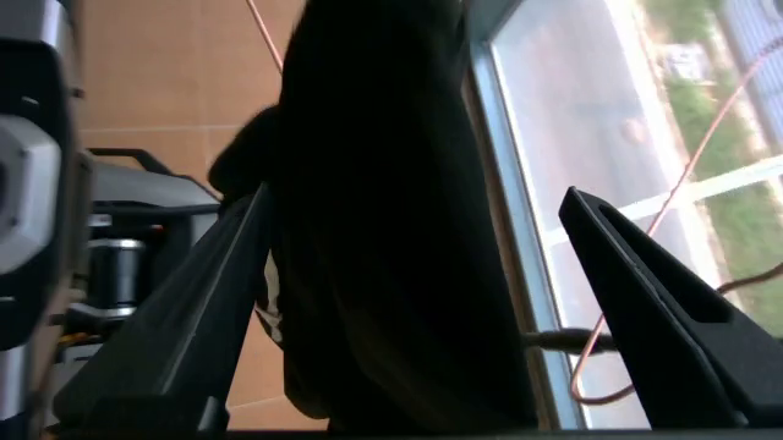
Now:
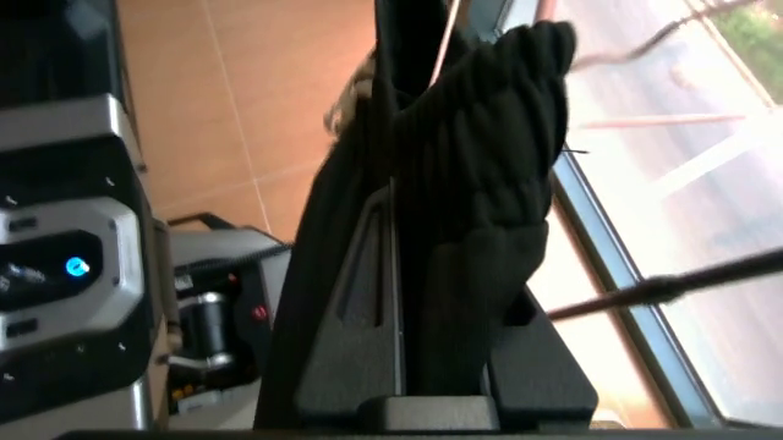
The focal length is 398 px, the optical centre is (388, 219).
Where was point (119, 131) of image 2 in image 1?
[55, 41]
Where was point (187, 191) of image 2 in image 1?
[125, 119]
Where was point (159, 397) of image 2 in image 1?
[44, 365]
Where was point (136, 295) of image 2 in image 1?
[39, 241]
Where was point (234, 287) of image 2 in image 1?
[158, 237]
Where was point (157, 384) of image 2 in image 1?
[44, 349]
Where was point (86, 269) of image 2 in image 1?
out of view
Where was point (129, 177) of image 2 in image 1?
[57, 101]
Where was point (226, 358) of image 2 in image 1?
[132, 312]
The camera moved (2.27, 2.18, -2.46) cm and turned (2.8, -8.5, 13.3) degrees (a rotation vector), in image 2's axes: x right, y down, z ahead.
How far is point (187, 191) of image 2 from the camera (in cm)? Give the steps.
Match in image 1: (125, 119)
Lens distortion: small
With the camera's turn undone = (125, 119) rotated by (-2.8, 8.5, -13.3) degrees = (192, 197)
Disparity in y = 197 - 191 = 6 px, too small to triangulate
Estimated depth ~ 126.0 cm
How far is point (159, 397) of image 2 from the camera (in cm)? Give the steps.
Match in image 1: (44, 365)
Lens distortion: small
With the camera's turn undone = (44, 365) rotated by (-2.8, 8.5, -13.3) degrees = (169, 435)
Disparity in y = 435 - 397 = 38 px
Pixels from centre = 435 - 219 = 216 px
Depth = (focal length * move down - pixels from centre * move ahead) / disparity = (398 * 2.18 - 216 * (-2.46)) / 38 = (867.64 - (-531.36)) / 38 = 1399 / 38 = 36.8 cm
